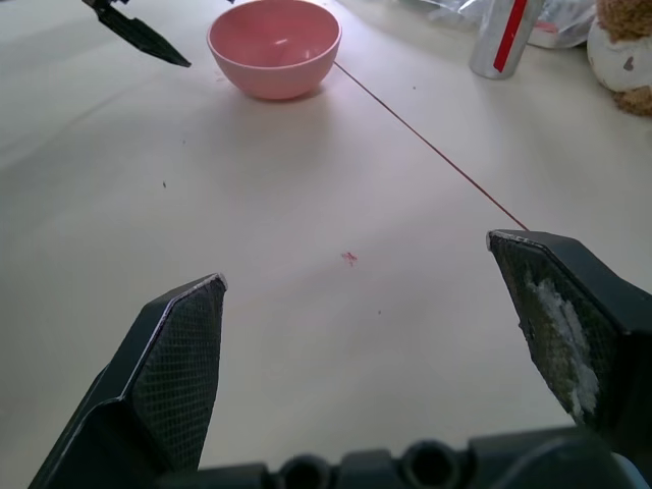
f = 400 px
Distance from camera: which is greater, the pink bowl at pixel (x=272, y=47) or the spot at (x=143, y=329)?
The pink bowl at pixel (x=272, y=47)
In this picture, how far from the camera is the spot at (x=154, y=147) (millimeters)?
360 millimeters
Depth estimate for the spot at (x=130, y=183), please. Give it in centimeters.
33.3 centimeters
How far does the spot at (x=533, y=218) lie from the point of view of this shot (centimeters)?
31.0 centimeters
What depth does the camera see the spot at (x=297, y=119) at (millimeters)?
380 millimeters
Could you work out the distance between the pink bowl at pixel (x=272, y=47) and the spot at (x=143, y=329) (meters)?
0.429 meters
